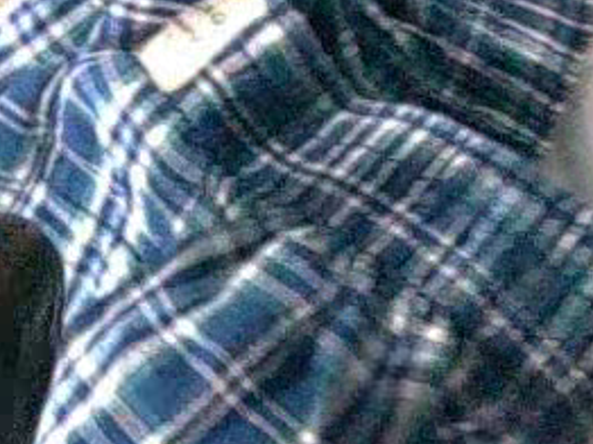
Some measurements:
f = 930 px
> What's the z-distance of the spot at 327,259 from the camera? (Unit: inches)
approx. 6.1 in
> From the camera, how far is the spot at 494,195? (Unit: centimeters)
approx. 16.8 cm
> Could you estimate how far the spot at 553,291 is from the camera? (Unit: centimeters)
approx. 16.2 cm
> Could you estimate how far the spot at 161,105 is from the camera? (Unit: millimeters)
approx. 176 mm
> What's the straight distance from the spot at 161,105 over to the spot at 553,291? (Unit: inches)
approx. 3.2 in
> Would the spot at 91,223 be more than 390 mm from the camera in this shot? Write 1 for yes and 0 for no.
0
